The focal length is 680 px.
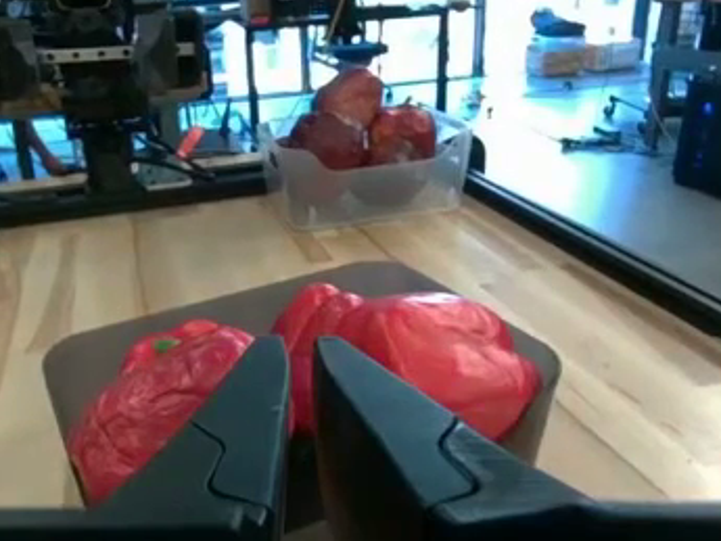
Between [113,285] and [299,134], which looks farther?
[299,134]

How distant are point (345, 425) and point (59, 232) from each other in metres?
0.66

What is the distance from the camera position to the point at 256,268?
22.67 inches

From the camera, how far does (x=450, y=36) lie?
423.2 cm

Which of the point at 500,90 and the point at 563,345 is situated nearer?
the point at 563,345

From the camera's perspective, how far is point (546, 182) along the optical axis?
3816 millimetres

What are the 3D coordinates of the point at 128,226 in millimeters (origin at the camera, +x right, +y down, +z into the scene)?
(-239, -45, 670)

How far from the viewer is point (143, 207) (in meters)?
0.72

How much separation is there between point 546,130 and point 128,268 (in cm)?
408.4

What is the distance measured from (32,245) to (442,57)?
3.71 m

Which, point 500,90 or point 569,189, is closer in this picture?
point 569,189

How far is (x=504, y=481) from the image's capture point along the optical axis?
0.07m

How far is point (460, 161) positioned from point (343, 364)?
2.019ft

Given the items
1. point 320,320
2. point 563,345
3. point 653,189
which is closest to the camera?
point 320,320

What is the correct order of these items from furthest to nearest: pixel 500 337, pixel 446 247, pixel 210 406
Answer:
pixel 446 247 → pixel 500 337 → pixel 210 406

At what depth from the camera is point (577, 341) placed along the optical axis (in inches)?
18.67

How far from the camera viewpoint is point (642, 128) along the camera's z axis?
13.759 ft

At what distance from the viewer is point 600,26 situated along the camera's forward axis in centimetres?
455.9

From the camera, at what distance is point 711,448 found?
0.38 meters

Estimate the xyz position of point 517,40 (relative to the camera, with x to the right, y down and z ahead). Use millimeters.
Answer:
(953, -1442, 4439)

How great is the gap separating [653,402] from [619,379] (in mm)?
25

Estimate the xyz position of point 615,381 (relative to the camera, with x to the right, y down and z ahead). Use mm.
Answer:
(147, 65, 432)

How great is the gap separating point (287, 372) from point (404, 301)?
19.4 cm
